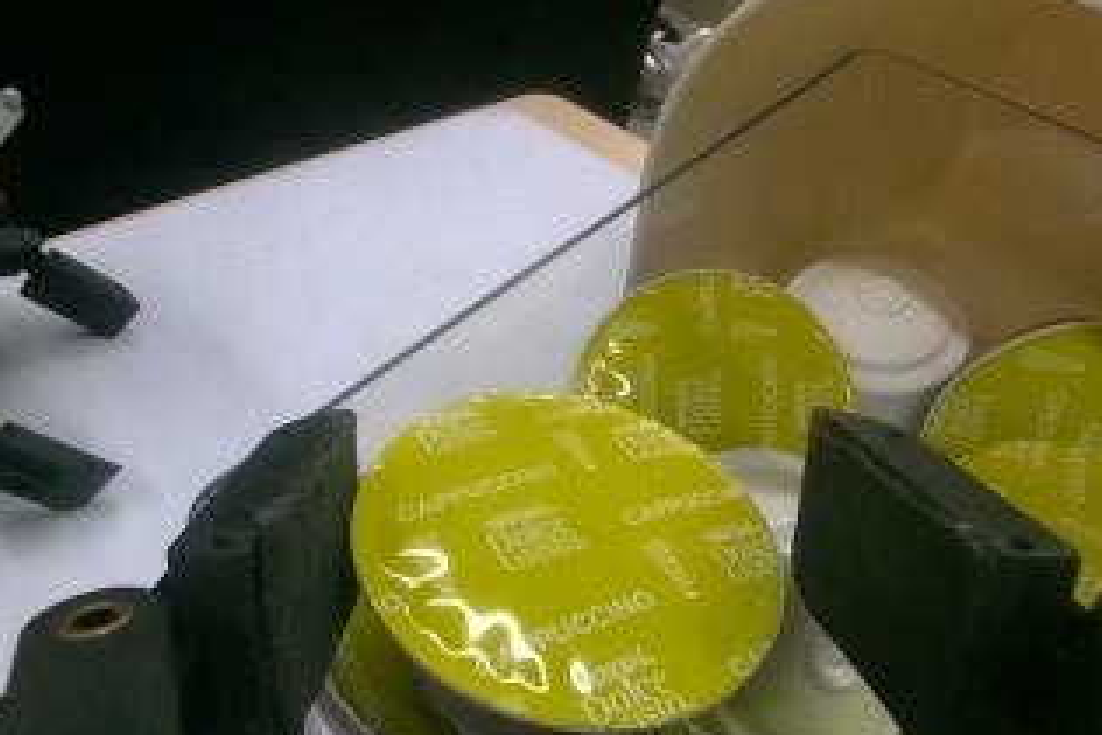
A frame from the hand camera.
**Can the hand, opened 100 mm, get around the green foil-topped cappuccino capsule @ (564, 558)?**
yes

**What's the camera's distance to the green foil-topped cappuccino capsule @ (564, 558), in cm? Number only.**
8

